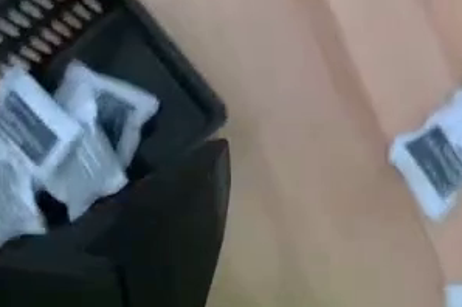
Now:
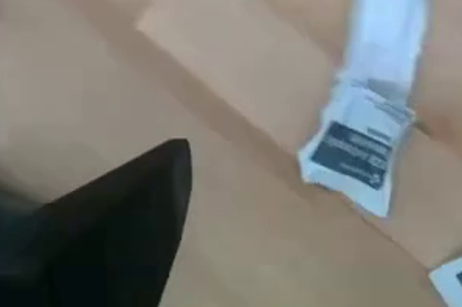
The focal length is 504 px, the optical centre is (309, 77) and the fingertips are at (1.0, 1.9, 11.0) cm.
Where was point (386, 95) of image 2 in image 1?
out of view
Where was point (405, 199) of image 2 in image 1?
[459, 217]
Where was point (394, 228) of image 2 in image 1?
[437, 235]
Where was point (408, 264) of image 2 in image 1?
[433, 269]
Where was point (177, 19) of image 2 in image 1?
out of view
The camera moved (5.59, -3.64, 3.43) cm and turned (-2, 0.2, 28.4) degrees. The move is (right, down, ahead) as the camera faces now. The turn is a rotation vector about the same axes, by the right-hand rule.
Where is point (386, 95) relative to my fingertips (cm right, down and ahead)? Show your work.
In image 1: out of view, so can't triangulate
Estimated depth: about 23.1 cm
Right of the camera = (x - centre x) * depth / focal length = (386 - 309) * 23.1 / 504 = 3.5 cm
Down from the camera = (y - centre y) * depth / focal length = (95 - 77) * 23.1 / 504 = 0.8 cm
From the fingertips = (right, down, depth) - fingertips = (3.5, 0.8, 23.1) - (1.0, 1.9, 11.0) = (2.5, -1.1, 12.1) cm
Between the fingers? no
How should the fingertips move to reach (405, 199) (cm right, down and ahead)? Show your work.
In image 1: (459, 217)
Lens distortion: small
Without the rotation = (459, 217) rotated by (2, -0.2, -28.4) degrees = (500, 112)
Disparity in x = 500 - 405 = 95 px
Pixels from centre = 500 - 309 = 191 px
Depth = (focal length * move right - pixels from centre * move ahead) / disparity = (504 * 5.59 - 191 * 3.43) / 95 = (2817.36 - 655.13) / 95 = 2162.23 / 95 = 22.8 cm
Right of the camera = (x - centre x) * depth / focal length = (405 - 309) * 22.8 / 504 = 4.3 cm
Down from the camera = (y - centre y) * depth / focal length = (199 - 77) * 22.8 / 504 = 5.5 cm
From the fingertips = (right, down, depth) - fingertips = (4.3, 5.5, 22.8) - (1.0, 1.9, 11.0) = (3.3, 3.6, 11.8) cm
Between the fingers? no
